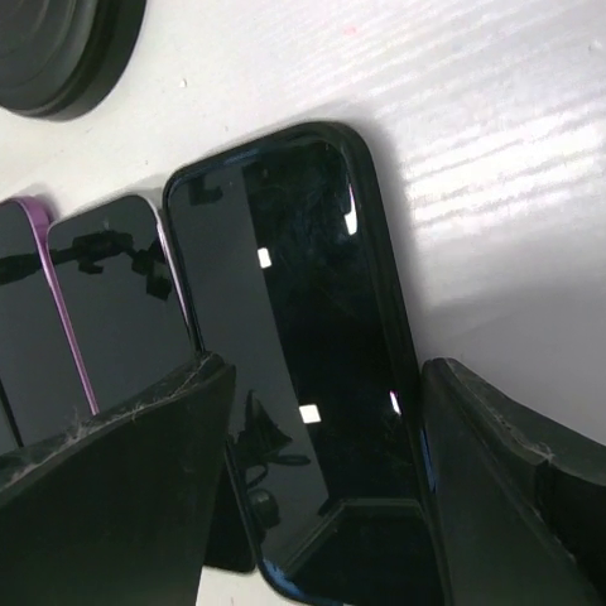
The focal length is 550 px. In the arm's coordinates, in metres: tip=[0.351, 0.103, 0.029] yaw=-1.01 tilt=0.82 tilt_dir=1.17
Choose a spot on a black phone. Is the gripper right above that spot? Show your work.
Black phone: pixel (274, 208)
Spot straight below the gripper: (338, 360)
Gap right in the image ≈ -0.021 m
Gap up in the image ≈ 0.042 m
Image right, in the arm's axes = (cos(yaw), sin(yaw)) = (cos(-1.01), sin(-1.01)) = (0.532, -0.847)
Image up, in the arm's axes = (-sin(yaw), cos(yaw)) = (0.847, 0.532)
Move = gap right × image right + gap up × image up = -0.021 × (0.532, -0.847) + 0.042 × (0.847, 0.532) = (0.024, 0.040) m
Target = tip + move = (0.351, 0.103) + (0.024, 0.040) = (0.375, 0.143) m
Distance to move = √(0.024² + 0.040²) = 0.047 m
Lined up (within 0.02 m)? 0.047 ≥ 0.02, so no
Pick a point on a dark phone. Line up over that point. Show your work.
Dark phone: pixel (106, 249)
Spot straight below the gripper: (338, 360)
Gap right in the image ≈ -0.100 m
Gap up in the image ≈ 0.024 m
Image right, in the arm's axes = (cos(yaw), sin(yaw)) = (cos(-1.01), sin(-1.01)) = (0.532, -0.847)
Image up, in the arm's axes = (-sin(yaw), cos(yaw)) = (0.847, 0.532)
Move = gap right × image right + gap up × image up = -0.100 × (0.532, -0.847) + 0.024 × (0.847, 0.532) = (-0.033, 0.097) m
Target = tip + move = (0.351, 0.103) + (-0.033, 0.097) = (0.318, 0.200) m
Distance to move = √((-0.033)² + 0.097²) = 0.102 m
Lined up before moving (within 0.02 m)? 0.102 ≥ 0.02, so no
